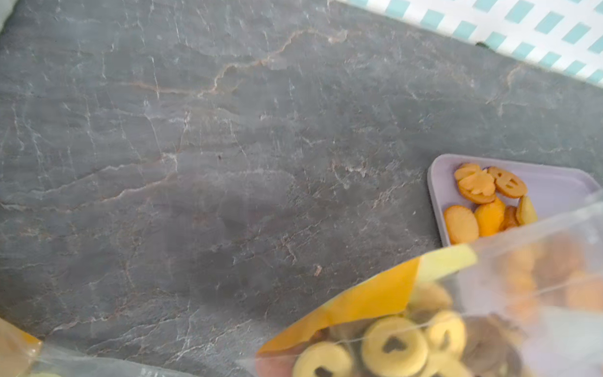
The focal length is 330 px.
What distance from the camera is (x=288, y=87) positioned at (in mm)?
344

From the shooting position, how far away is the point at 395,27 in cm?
44.9

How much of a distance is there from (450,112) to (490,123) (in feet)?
0.203

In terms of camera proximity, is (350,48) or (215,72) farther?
(350,48)

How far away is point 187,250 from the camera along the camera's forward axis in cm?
24.3

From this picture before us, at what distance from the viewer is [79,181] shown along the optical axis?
242 millimetres

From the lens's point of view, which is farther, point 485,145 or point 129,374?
point 485,145

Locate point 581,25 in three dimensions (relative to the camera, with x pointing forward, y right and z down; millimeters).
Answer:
(526, 438, -236)

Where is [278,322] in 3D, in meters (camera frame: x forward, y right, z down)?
(0.239, -0.017, 0.094)

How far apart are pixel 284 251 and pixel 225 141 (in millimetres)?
105

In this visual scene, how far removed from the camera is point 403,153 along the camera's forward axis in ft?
1.165

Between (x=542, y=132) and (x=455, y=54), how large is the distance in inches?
6.19

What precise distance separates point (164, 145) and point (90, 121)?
0.056 metres

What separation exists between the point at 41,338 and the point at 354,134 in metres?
0.293

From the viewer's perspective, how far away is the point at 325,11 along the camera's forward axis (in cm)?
41.8

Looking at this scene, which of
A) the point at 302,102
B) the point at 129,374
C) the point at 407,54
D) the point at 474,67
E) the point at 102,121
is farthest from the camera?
the point at 474,67

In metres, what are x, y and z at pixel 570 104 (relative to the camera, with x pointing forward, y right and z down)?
(0.511, 0.416, -0.119)

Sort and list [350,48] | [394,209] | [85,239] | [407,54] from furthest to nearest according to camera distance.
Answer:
[407,54] > [350,48] > [394,209] > [85,239]

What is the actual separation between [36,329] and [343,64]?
353 millimetres

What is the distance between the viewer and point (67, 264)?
0.710 feet

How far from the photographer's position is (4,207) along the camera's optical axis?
0.220 meters

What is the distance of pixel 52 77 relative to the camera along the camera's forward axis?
0.271 m

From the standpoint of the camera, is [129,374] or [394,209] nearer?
[129,374]
